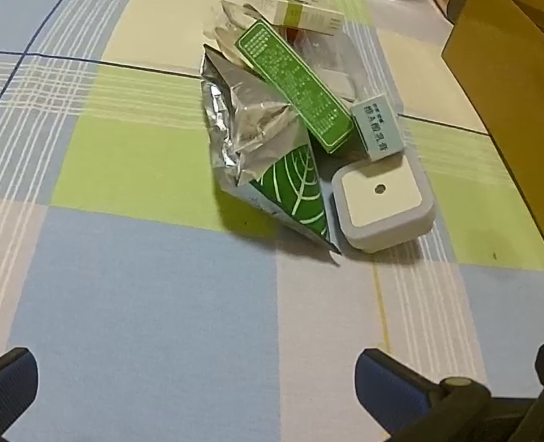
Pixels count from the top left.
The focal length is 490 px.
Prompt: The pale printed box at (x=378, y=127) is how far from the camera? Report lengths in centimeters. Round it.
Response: 31

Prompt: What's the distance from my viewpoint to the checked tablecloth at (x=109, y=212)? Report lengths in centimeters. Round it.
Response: 30

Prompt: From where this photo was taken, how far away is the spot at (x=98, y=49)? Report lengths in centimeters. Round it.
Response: 41

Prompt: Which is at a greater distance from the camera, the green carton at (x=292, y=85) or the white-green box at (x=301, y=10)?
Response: white-green box

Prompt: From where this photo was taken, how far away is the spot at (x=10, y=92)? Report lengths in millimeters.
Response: 344

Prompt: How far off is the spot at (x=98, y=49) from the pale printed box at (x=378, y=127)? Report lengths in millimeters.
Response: 263

